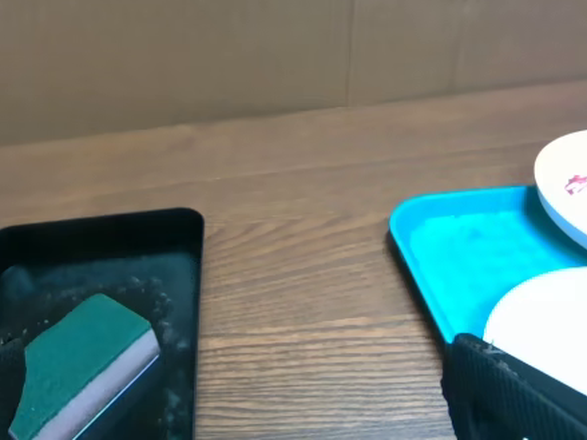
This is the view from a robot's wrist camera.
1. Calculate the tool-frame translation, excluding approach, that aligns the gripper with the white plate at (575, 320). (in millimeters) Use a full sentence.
To center the white plate at (575, 320) on the tool axis, the gripper moves 209 mm right and 109 mm down.
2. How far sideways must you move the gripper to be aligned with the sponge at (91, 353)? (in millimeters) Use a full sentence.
The left/right displacement of the sponge at (91, 353) relative to the tool tip is 81 mm left.
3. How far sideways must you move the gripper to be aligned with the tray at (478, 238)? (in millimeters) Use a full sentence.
The left/right displacement of the tray at (478, 238) relative to the tool tip is 192 mm right.
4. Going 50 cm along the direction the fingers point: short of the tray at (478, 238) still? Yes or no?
No.
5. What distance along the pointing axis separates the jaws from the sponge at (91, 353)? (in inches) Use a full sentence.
To be level with the sponge at (91, 353), the gripper must still advance 4.5 in.
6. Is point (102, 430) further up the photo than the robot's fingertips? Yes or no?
No.
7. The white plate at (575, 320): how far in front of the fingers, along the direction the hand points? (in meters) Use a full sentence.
The approach-axis offset between the TCP and the white plate at (575, 320) is 0.133 m.
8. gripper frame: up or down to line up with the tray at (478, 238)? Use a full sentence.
To aim directly at the tray at (478, 238), the end effector must shift, in its own frame, down.
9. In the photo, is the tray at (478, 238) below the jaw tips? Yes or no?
No.
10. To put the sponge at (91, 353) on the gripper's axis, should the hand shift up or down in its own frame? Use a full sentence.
In the gripper's own frame, the vertical direction toward the sponge at (91, 353) is down.
